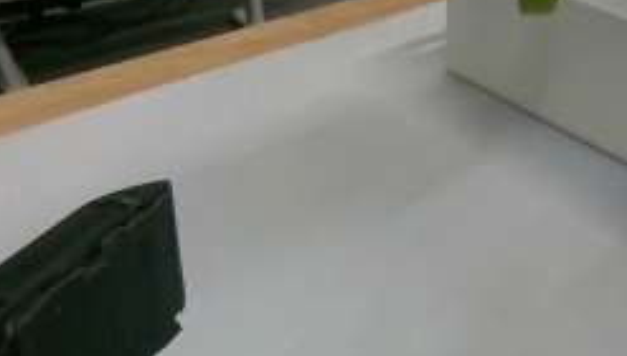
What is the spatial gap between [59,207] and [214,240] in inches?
3.77

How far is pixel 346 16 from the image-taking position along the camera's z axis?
0.573 meters

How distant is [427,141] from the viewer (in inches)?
14.66

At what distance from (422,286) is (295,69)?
24.2cm

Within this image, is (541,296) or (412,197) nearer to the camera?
(541,296)

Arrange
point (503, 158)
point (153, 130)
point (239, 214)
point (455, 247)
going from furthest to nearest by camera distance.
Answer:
point (153, 130) > point (503, 158) > point (239, 214) > point (455, 247)

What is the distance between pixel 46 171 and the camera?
364 mm

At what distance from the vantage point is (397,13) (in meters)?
0.569

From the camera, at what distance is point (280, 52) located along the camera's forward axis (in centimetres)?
48.4

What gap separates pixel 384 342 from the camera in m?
0.251

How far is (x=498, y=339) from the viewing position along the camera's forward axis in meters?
0.248

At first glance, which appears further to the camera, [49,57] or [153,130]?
[49,57]

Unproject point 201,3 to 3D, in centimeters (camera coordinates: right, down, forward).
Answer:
(-40.7, -65.0, 215.5)

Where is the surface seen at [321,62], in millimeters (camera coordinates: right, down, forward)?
(8, -96, 467)

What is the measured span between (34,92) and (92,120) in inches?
3.97

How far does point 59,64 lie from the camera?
1.821 m

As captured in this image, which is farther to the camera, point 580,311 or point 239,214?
point 239,214

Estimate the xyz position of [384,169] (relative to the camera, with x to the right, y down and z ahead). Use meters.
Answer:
(0.046, -0.006, 0.351)

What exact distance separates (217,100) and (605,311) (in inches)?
11.77

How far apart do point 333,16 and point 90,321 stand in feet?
1.777

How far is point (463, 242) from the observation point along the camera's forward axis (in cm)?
29.7

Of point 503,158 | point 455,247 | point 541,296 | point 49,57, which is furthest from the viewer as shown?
point 49,57

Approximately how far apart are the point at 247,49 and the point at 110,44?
1.538 meters
